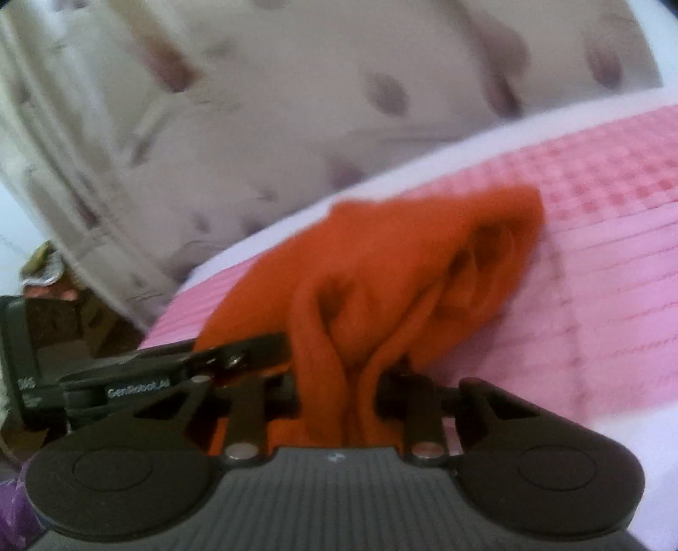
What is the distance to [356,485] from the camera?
50 millimetres

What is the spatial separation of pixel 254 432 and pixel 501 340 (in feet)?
0.46

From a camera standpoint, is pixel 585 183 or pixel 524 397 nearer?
pixel 524 397

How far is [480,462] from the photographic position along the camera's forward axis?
52mm

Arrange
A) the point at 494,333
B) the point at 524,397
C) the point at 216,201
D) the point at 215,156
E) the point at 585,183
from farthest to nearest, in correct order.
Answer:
the point at 216,201 → the point at 215,156 → the point at 585,183 → the point at 494,333 → the point at 524,397

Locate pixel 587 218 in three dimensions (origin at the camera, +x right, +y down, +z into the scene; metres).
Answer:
(0.172, -0.046, 0.165)

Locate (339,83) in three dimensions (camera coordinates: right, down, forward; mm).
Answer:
(2, -280, 376)

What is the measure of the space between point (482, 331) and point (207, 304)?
1.464 feet

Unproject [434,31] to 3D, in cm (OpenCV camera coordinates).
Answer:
(11.8, -31.2, 28.2)

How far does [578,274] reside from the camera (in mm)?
146

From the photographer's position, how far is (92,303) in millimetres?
900

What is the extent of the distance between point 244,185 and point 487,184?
17.22 inches

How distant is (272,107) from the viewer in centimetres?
42.6

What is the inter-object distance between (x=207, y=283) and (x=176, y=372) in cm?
49.5

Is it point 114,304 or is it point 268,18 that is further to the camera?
point 114,304

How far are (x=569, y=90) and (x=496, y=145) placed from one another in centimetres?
13.8

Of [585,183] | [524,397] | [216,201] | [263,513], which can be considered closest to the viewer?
[263,513]

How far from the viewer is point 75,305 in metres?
0.86

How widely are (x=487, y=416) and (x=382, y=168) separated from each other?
1.454ft

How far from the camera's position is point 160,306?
104.4 centimetres

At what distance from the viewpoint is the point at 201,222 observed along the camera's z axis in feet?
2.21

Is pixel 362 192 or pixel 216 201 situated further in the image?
pixel 216 201

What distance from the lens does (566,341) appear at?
0.13 metres
